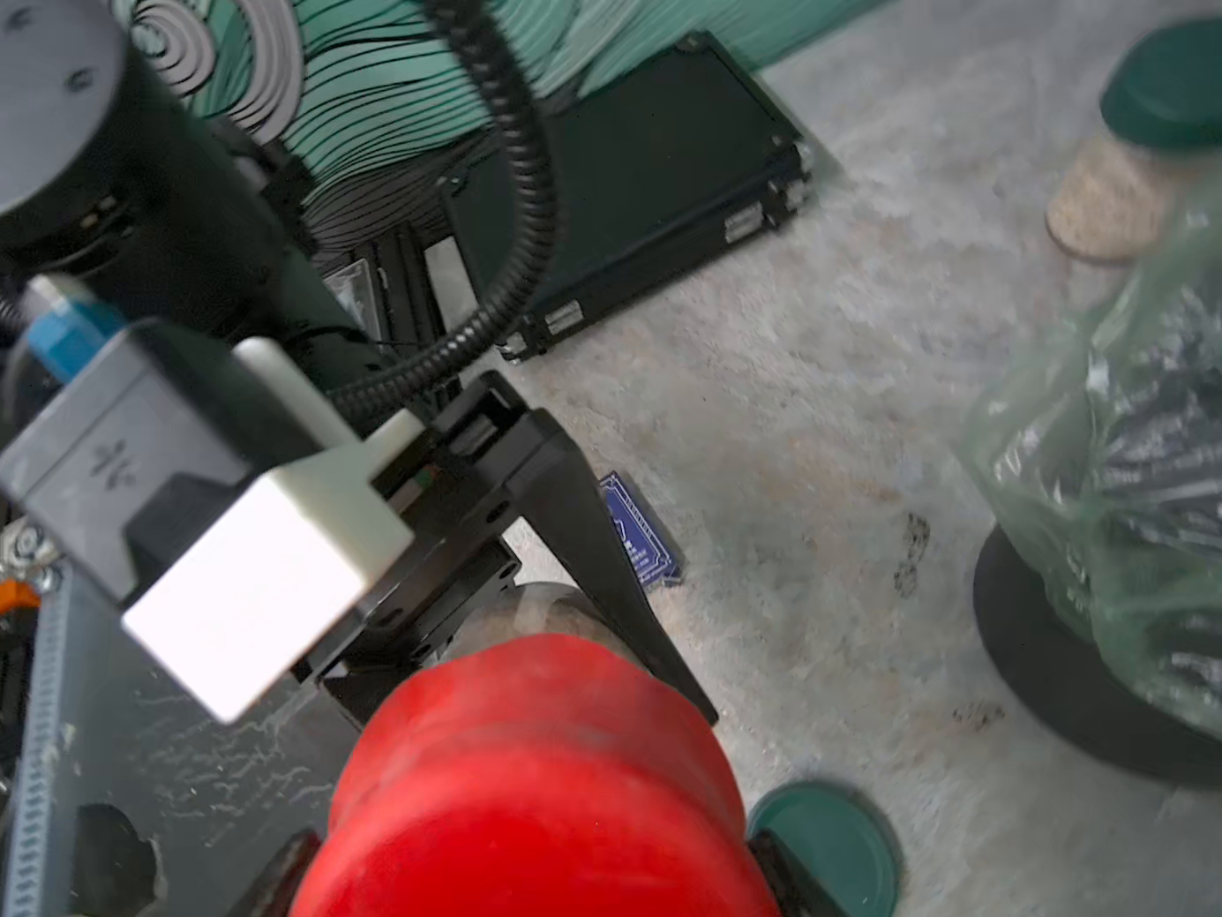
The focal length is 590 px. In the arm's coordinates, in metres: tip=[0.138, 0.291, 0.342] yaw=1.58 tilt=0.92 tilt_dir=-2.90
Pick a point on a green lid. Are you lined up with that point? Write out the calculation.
Green lid: at (817, 818)
Spot straight below the gripper: (527, 862)
Error right in the image ≈ 0.085 m
Error up in the image ≈ 0.006 m
Image right, in the arm's axes = (cos(yaw), sin(yaw)) = (cos(1.58), sin(1.58)) = (-0.009, 1.000)
Image up, in the arm's axes = (-sin(yaw), cos(yaw)) = (-1.000, -0.009)
Move = error right · image right + error up · image up = 0.085 · (-0.009, 1.000) + 0.006 · (-1.000, -0.009) = (-0.007, 0.085) m
Goal = tip + move = (0.138, 0.291) + (-0.007, 0.085) = (0.131, 0.376) m
Length of the move = √((-0.007)² + 0.085²) = 0.085 m
Lined up (within 0.02 m)? 0.085 ≥ 0.02, so no
